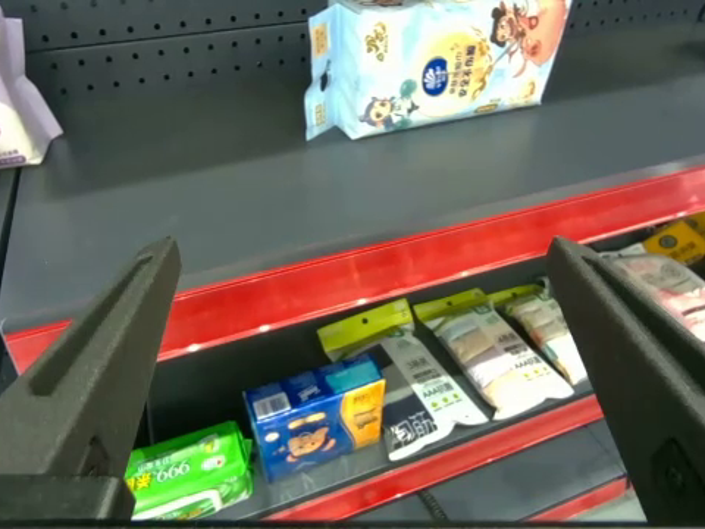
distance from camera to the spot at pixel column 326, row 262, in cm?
32 centimeters.

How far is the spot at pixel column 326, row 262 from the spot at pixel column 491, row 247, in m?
0.13 meters.

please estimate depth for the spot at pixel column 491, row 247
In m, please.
0.36 meters.

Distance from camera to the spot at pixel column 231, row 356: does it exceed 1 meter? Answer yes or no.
No.

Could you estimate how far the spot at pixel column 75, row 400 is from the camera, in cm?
8 centimeters.

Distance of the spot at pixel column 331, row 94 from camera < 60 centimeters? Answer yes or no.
Yes.

